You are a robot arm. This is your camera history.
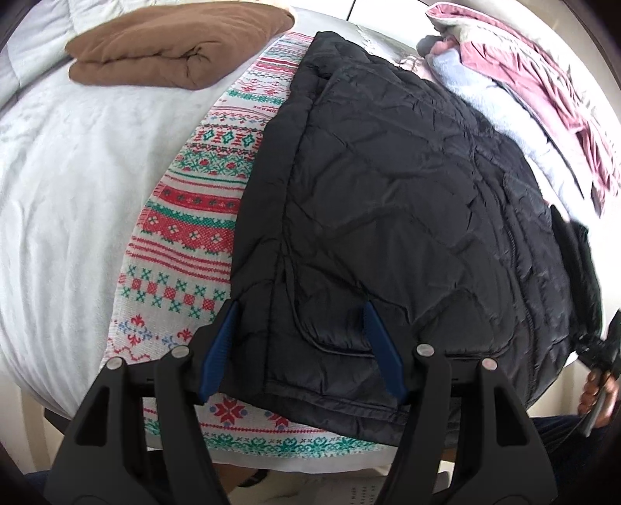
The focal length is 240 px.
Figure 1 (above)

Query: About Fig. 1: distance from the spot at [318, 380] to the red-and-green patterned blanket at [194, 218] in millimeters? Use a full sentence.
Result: The distance of the spot at [318, 380] from the red-and-green patterned blanket at [194, 218] is about 117 mm.
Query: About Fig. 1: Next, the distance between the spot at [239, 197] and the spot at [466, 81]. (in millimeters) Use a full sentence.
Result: The vector from the spot at [239, 197] to the spot at [466, 81] has a length of 632 mm.
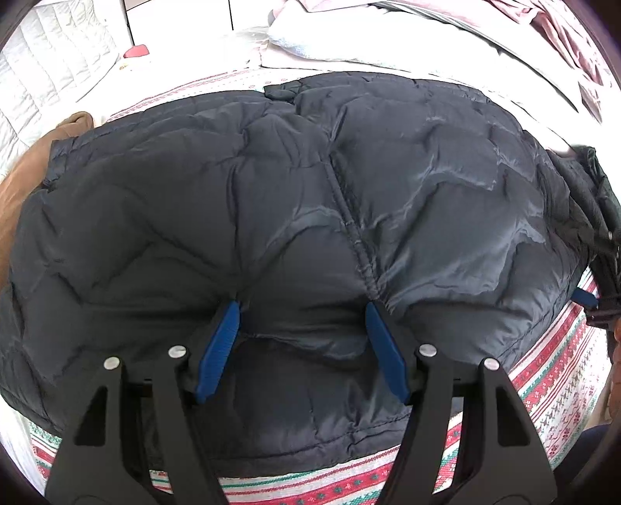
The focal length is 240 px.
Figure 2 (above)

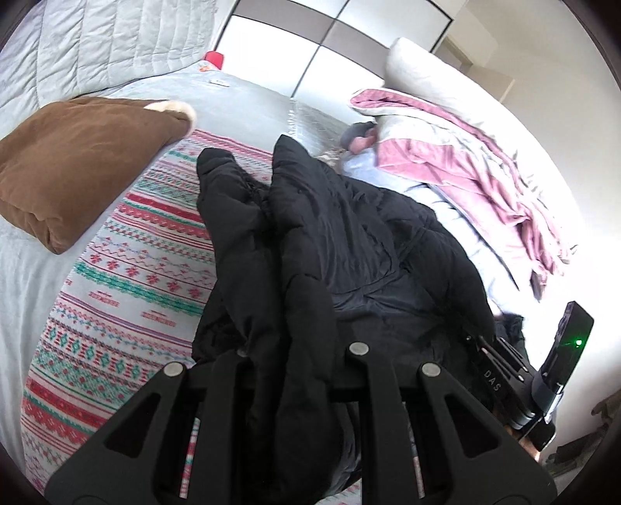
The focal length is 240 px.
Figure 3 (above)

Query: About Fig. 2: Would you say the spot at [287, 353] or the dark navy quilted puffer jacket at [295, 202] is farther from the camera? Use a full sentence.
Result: Between the spot at [287, 353] and the dark navy quilted puffer jacket at [295, 202], the one lying at greater depth is the dark navy quilted puffer jacket at [295, 202].
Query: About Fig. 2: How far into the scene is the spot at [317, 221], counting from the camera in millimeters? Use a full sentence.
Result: The distance from the camera to the spot at [317, 221] is 127 mm.
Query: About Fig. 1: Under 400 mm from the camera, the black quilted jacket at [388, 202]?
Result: yes
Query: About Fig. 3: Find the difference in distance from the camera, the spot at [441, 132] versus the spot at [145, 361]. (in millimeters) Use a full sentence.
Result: Along the optical axis, the spot at [441, 132] is offset behind the spot at [145, 361] by 269 mm.
